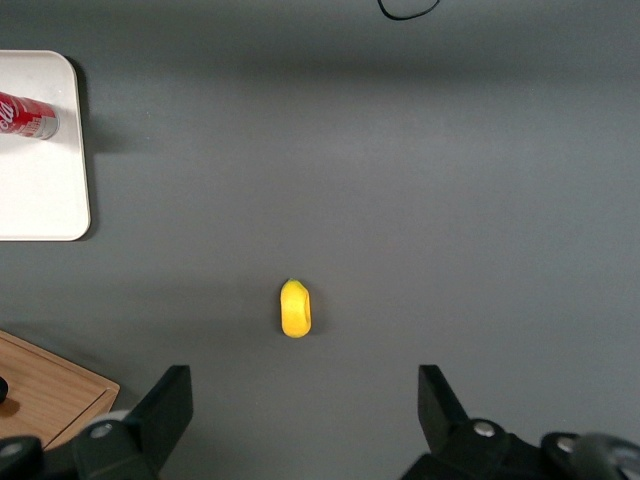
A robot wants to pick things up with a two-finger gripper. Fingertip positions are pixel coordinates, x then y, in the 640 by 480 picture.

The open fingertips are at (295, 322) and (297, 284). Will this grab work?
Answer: No

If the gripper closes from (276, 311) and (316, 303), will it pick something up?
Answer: Yes

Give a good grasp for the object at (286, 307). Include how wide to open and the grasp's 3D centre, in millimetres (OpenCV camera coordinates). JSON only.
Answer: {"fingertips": [[276, 307], [316, 306]], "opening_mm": 60, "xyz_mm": [-42, 100, 580]}

